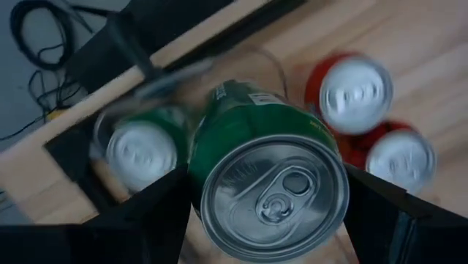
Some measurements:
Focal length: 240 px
TCP vertical move in camera frame for the green can at (x=267, y=171): Up.
the green can at (x=267, y=171) L-R distance from jaws: 1 mm to the right.
